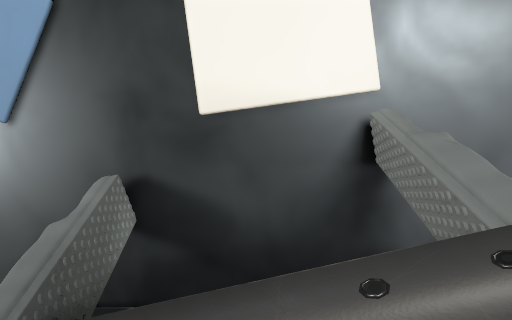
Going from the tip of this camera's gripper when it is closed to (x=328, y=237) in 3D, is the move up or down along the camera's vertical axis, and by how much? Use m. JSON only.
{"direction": "down", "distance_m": 0.031}

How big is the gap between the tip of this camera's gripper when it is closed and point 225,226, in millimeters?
29

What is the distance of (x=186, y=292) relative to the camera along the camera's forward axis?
194 mm

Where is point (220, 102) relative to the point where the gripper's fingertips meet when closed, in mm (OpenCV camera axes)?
(-12, -29, 1)

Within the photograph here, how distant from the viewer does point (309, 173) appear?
0.189 meters

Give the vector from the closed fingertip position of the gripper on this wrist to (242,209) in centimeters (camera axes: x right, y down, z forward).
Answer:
(-0.3, 1.8, 0.5)

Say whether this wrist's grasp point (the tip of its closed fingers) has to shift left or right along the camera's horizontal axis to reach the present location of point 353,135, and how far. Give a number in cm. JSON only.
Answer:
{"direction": "right", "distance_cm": 4.6}

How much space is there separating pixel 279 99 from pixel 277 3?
4.1 centimetres

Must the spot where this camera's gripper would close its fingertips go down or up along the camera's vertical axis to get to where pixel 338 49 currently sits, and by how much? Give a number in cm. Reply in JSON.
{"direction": "up", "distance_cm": 5.1}

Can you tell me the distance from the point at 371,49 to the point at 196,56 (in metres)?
0.076

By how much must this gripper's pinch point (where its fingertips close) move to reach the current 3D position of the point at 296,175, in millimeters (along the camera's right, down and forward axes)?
(21, 3, 3)

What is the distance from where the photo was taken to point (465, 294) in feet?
0.199

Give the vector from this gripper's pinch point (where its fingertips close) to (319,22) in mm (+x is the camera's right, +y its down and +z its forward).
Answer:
(31, -63, -3)

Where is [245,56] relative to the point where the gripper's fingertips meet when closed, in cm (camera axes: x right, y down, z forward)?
(-0.1, -4.9, 0.0)

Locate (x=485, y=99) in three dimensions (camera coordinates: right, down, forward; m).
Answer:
(0.099, -0.026, 0.183)

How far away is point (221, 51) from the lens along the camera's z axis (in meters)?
0.186

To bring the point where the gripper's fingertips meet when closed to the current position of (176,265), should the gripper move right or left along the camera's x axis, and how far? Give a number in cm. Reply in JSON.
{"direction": "left", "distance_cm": 3.3}

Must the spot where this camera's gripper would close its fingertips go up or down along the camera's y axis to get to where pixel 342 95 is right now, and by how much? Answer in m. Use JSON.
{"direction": "up", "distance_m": 0.032}

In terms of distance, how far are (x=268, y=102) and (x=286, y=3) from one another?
0.043 m

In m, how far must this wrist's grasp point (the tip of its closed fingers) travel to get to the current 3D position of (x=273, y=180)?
0.013
